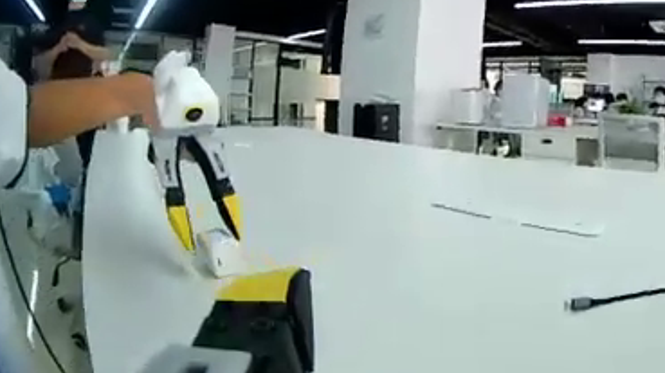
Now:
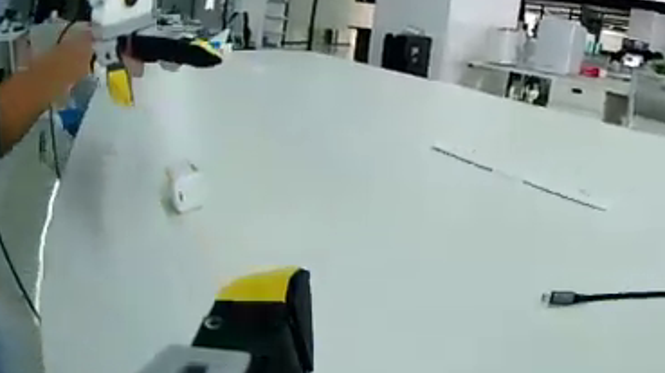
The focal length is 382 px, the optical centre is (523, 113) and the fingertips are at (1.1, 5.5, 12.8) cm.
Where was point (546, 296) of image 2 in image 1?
[567, 303]
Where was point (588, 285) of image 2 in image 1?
[600, 291]
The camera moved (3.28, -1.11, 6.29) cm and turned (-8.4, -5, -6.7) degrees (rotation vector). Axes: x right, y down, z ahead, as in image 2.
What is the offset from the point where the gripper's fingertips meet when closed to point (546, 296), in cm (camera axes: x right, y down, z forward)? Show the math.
Match in image 1: (567, 303)
Lens distortion: too large to triangulate
Estimated depth ≈ 27.5 cm
Right of the camera ≈ 1.9 cm
Down from the camera ≈ 14.4 cm
Offset = (right, down, depth) − fingertips = (1.9, 14.4, 27.5) − (1.1, 5.5, 12.8) = (0.8, 8.9, 14.7) cm
Would the fingertips close on that exact spot? no
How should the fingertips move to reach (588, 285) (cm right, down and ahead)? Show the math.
Match in image 1: (600, 291)
Lens distortion: too large to triangulate
Estimated depth ≈ 29.8 cm
Right of the camera ≈ 5.5 cm
Down from the camera ≈ 14.7 cm
Offset = (right, down, depth) − fingertips = (5.5, 14.7, 29.8) − (1.1, 5.5, 12.8) = (4.4, 9.2, 17.0) cm
Would the fingertips close on that exact spot? no
